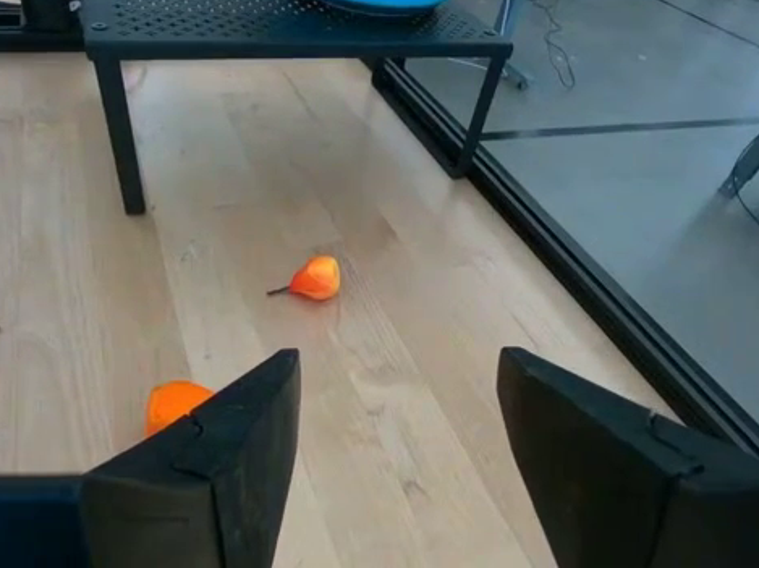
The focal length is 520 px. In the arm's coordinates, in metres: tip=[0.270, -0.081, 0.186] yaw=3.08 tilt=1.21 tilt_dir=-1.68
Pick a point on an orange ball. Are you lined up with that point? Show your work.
Orange ball: pixel (177, 397)
Going straight down, the gripper lands: below the picture
Gap right in the picture ≈ -0.080 m
Gap up in the picture ≈ 0.091 m
Picture right, in the arm's axes = (cos(yaw), sin(yaw)) = (cos(3.08), sin(3.08)) = (-0.998, 0.062)
Picture up, in the arm's axes = (-sin(yaw), cos(yaw)) = (-0.062, -0.998)
Move = gap right * picture right + gap up * picture up = -0.080 * (-0.998, 0.062) + 0.091 * (-0.062, -0.998) = (0.074, -0.096) m
Target = tip + move = (0.270, -0.081) + (0.074, -0.096) = (0.344, -0.177) m
Length of the move = sqrt(0.074^2 + (-0.096)^2) = 0.121 m
Lined up (within 0.02 m)? 0.121 >= 0.02, so no
